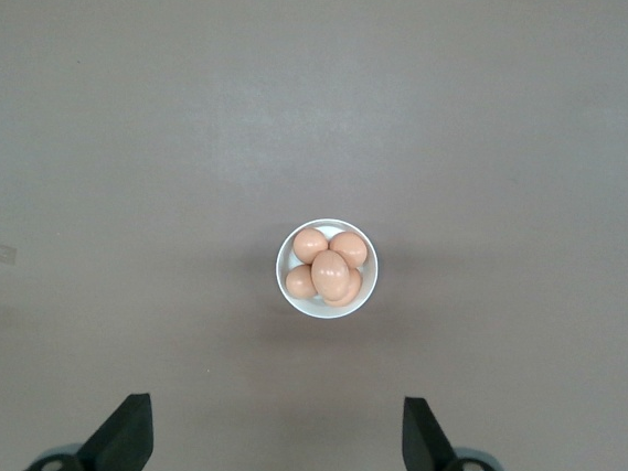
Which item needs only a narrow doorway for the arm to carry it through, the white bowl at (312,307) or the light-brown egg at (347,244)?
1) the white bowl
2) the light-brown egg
2
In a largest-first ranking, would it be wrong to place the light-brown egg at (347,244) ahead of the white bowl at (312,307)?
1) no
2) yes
2
